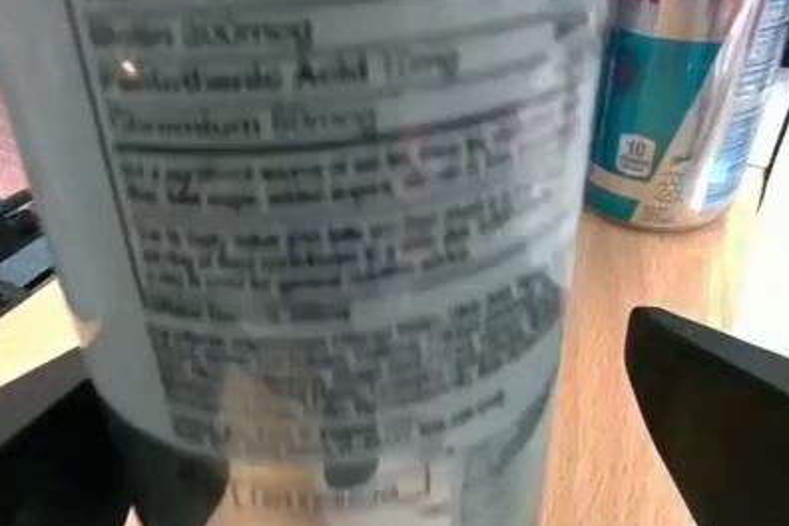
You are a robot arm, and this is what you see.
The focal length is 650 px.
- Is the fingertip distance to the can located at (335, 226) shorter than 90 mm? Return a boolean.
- true
